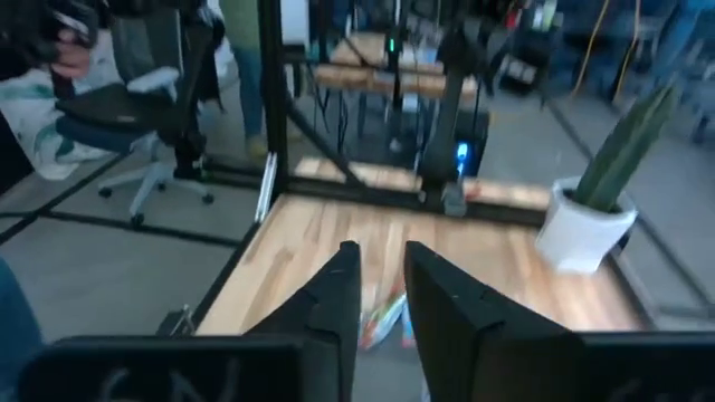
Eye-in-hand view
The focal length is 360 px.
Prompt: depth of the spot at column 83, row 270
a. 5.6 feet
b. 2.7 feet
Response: a. 5.6 feet

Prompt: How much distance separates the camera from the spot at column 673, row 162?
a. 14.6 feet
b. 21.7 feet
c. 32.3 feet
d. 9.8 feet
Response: d. 9.8 feet

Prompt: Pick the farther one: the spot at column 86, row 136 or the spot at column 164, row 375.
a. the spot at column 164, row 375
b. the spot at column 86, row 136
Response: b. the spot at column 86, row 136

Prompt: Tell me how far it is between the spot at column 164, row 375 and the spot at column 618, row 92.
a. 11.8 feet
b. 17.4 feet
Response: b. 17.4 feet

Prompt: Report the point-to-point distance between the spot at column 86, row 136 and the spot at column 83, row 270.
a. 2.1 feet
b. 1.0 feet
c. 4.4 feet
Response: a. 2.1 feet

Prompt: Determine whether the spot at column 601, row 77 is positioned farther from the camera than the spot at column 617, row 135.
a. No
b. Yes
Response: b. Yes

